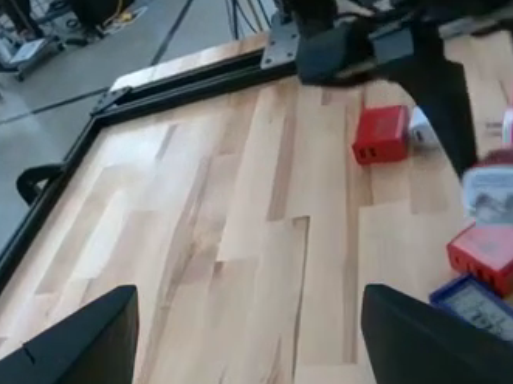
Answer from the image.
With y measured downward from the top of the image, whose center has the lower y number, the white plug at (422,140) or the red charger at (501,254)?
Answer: the white plug
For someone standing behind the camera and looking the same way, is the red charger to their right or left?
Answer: right
